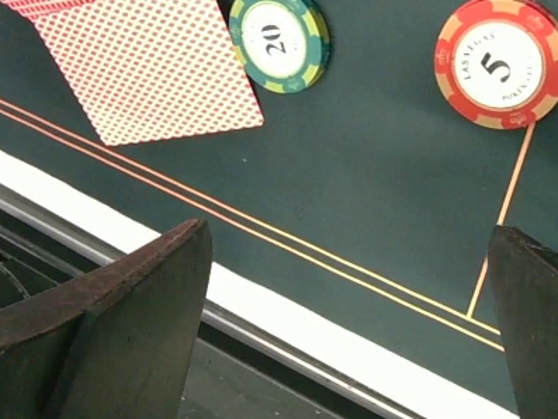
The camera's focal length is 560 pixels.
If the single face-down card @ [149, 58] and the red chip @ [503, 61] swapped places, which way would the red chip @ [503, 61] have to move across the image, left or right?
left
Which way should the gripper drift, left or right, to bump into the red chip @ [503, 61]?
right
